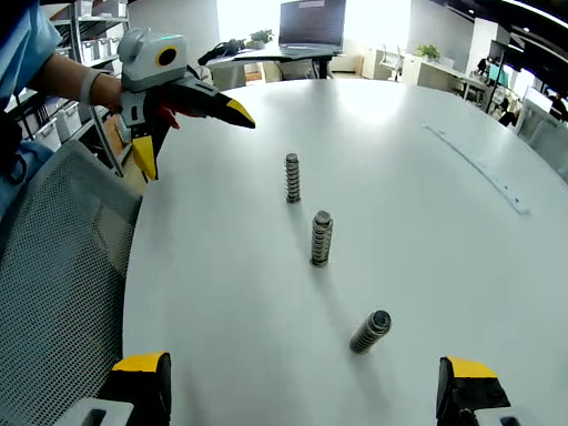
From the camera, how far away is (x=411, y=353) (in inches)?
5.65

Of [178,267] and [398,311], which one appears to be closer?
[398,311]

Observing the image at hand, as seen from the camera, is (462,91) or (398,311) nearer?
(398,311)

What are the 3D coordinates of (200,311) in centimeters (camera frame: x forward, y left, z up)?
(18.4, 7.5, -8.4)

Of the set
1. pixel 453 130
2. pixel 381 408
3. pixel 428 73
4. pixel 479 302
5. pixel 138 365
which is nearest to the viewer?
pixel 138 365

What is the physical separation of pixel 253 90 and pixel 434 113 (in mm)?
536

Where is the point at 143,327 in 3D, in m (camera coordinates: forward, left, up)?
(0.171, 0.133, -0.100)

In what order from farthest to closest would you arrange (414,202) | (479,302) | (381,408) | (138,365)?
(414,202), (479,302), (381,408), (138,365)

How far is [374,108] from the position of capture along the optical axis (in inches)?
20.33

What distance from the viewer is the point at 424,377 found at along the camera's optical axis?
126mm

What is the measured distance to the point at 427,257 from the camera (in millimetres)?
208

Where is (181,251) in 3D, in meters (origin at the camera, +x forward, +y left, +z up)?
(0.233, 0.110, -0.038)

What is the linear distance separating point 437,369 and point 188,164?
0.42 metres

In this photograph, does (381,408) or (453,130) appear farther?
(453,130)

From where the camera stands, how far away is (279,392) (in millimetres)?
134

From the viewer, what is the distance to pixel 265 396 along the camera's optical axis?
131mm

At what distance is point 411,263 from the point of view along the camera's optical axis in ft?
0.67

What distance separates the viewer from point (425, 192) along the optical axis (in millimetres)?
281

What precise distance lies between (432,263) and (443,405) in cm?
17.5

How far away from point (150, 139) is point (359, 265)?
24.3 centimetres

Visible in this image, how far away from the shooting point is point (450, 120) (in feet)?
1.69

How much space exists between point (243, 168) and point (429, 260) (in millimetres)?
269

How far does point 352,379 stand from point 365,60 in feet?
15.54
